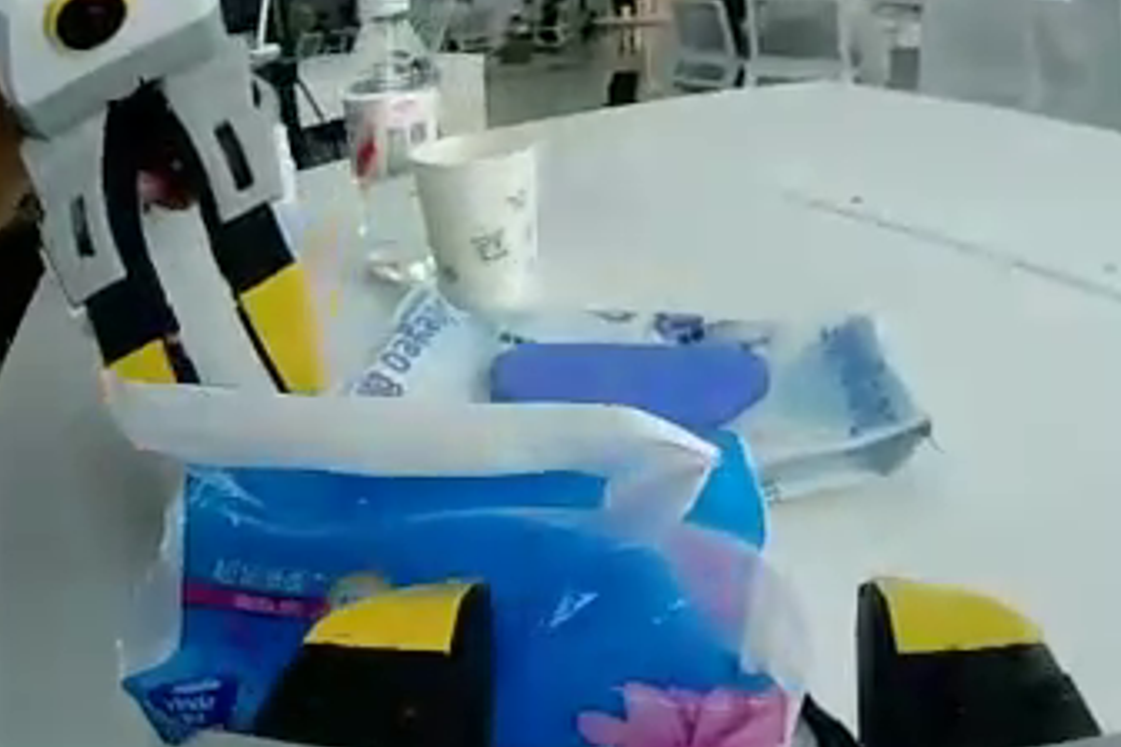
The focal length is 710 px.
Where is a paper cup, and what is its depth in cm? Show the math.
Location: (485, 221)
Edge pixels: (425, 223), (535, 223)
Span in pixels = 535 − 425 = 110 px
Physical span ≈ 5.6 cm
Depth = focal length × physical span / span in pixels = 710 × 5.6 / 110 = 36.1 cm
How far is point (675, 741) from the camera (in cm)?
10.2
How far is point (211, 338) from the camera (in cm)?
34.4
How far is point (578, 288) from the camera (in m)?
0.389
